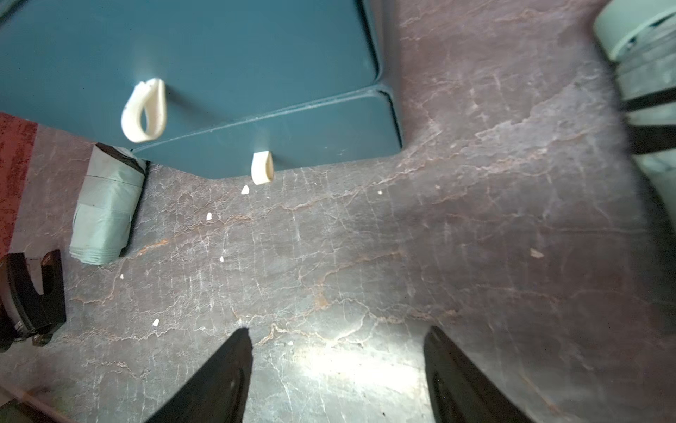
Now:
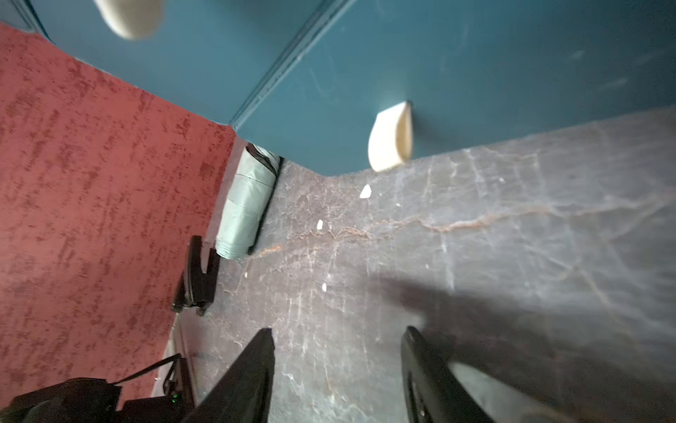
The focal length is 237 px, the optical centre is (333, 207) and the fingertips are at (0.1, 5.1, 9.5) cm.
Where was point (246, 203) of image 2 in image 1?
[114, 206]
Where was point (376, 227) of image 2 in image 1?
[255, 212]
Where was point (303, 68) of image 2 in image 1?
[212, 134]
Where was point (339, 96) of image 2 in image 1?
[233, 145]
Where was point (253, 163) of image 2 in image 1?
[116, 165]
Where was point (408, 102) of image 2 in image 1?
[269, 151]
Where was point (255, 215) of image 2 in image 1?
[126, 216]
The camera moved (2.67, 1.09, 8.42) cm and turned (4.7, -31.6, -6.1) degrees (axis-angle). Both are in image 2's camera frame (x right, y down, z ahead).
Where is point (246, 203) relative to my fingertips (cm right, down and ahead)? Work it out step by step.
In image 1: (114, 206)
Lens distortion: small
Without the rotation = (114, 206) rotated by (-4.7, 31.6, 6.1) degrees = (286, 212)
Shift in x = 286 - 246 = 40 px
Pixels from centre = 286 - 333 = -47 px
Depth = (focal length * move right - pixels from centre * move ahead) / shift = (237 * 2.67 - (-47) * 8.42) / 40 = (632.79 - (-395.74)) / 40 = 1028.53 / 40 = 25.7 cm
Right of the camera = (x - centre x) * depth / focal length = (246 - 333) * 25.7 / 237 = -9.4 cm
Down from the camera = (y - centre y) * depth / focal length = (203 - 207) * 25.7 / 237 = -0.4 cm
Offset = (right, down, depth) - fingertips = (-9.4, -0.4, 25.7) - (0.1, 5.1, 9.5) = (-9.5, -5.5, 16.2) cm
Between the fingers? no
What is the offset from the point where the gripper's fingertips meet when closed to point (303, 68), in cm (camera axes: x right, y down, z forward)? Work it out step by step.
In image 1: (212, 134)
Lens distortion: small
Without the rotation = (212, 134) rotated by (-4.7, 31.6, 6.1) degrees = (359, 157)
Shift in y = 157 - 68 = 89 px
Pixels from centre = 157 - 207 = -50 px
Depth = (focal length * move down - pixels from centre * move ahead) / shift = (237 * 1.09 - (-50) * 8.42) / 89 = (258.33 - (-421)) / 89 = 679.33 / 89 = 7.6 cm
Right of the camera ≈ -1.0 cm
Down from the camera ≈ -4.2 cm
Offset = (right, down, depth) - fingertips = (-1.0, -4.2, 7.6) - (0.1, 5.1, 9.5) = (-1.1, -9.3, -1.9) cm
Between the fingers? no
